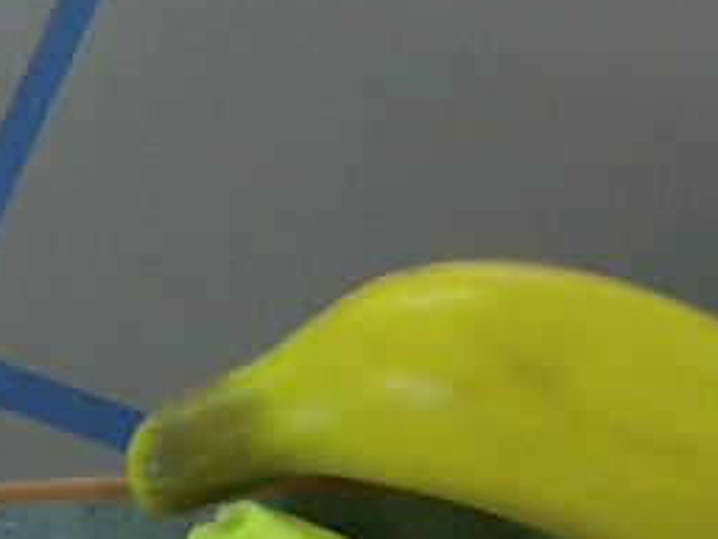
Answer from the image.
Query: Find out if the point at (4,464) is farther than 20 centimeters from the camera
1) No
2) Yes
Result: 2) Yes
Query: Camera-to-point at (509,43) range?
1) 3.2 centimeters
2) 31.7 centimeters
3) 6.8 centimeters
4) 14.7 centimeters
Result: 2) 31.7 centimeters
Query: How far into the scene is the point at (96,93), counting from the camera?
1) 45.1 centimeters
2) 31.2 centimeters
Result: 2) 31.2 centimeters
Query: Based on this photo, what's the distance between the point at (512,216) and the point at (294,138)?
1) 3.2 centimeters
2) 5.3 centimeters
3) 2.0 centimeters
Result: 2) 5.3 centimeters
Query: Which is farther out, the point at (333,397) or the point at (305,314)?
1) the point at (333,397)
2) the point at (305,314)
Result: 2) the point at (305,314)
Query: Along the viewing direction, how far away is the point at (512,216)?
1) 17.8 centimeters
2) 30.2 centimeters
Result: 2) 30.2 centimeters
